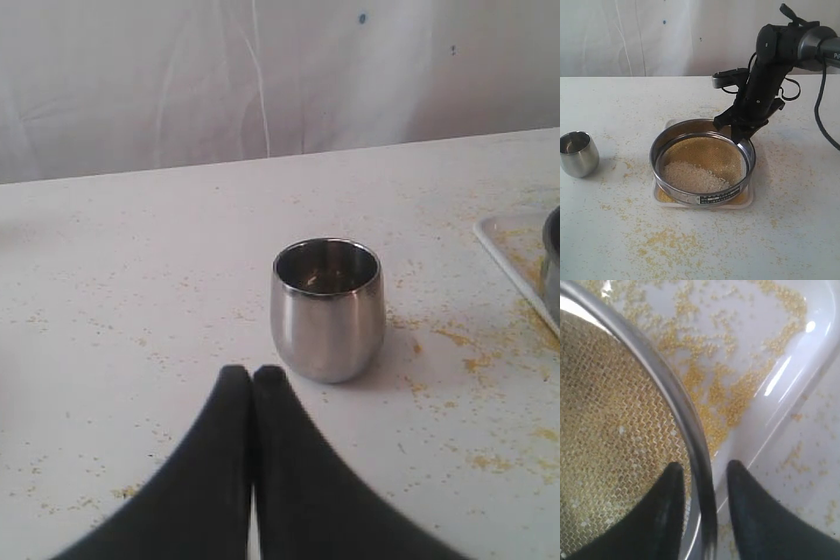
Query: Which would the camera see as farther away: point <507, 537> or the small steel cup at <326, 309>? Answer in JSON.
Result: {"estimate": "small steel cup at <326, 309>"}
Query: Which would the camera see as farther away: point <206, 519> or point <550, 420>? Answer in JSON.
Result: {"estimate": "point <550, 420>"}
Query: Which would the camera see as farther away: point <197, 232> or point <456, 52>? Answer in JSON.
Result: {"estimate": "point <456, 52>"}
